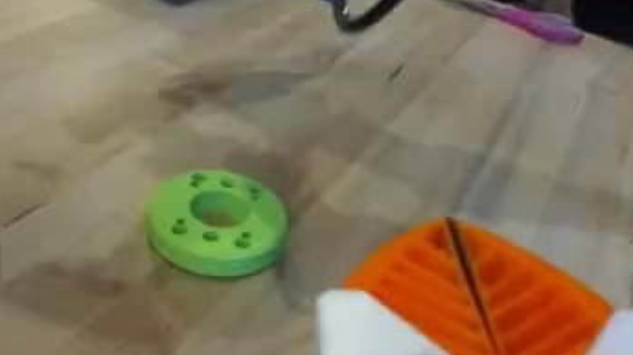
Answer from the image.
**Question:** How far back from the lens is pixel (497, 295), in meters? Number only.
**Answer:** 0.143

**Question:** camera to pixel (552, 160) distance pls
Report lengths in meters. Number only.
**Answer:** 0.605

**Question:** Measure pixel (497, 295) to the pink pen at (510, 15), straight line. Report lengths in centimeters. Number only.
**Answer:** 81.0

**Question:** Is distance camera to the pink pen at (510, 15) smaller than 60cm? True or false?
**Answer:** false

